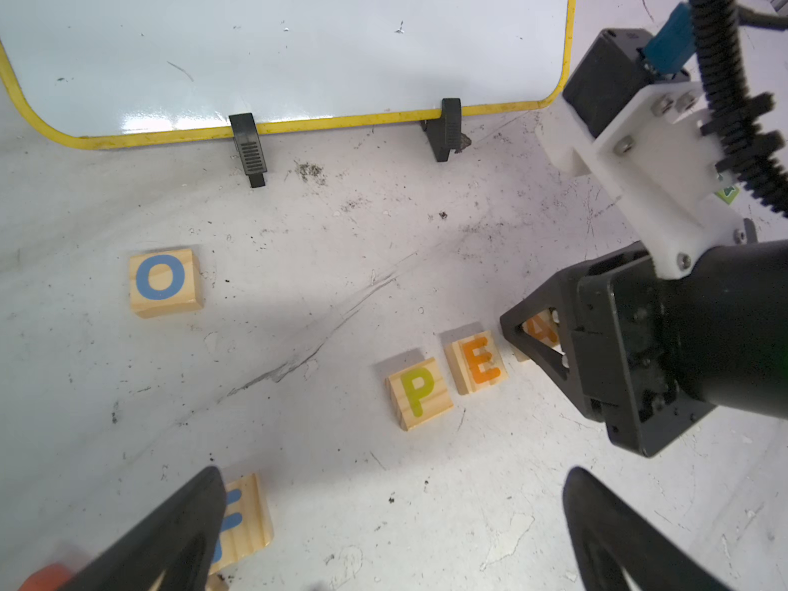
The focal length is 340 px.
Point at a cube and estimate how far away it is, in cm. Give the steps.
Position in the image: (474, 361)
Opposite edges: (451, 372), (499, 354)
Size in pixels = √((499 - 451)² + (372 - 354)²) = 51 px
True size ≈ 3.2 cm
Distance = focal length · true size / size in pixels = 340 · 3.2 / 51 = 21.3 cm
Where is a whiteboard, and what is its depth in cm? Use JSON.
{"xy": [144, 67], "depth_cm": 18.3}
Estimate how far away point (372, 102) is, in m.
0.225
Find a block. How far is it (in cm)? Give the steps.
Position in the image: (164, 273)
Opposite edges: (159, 252), (169, 313)
Size in pixels = √((169 - 159)² + (313 - 252)²) = 62 px
True size ≈ 3.2 cm
Distance = focal length · true size / size in pixels = 340 · 3.2 / 62 = 17.5 cm
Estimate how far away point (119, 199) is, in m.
0.201
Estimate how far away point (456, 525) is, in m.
0.187
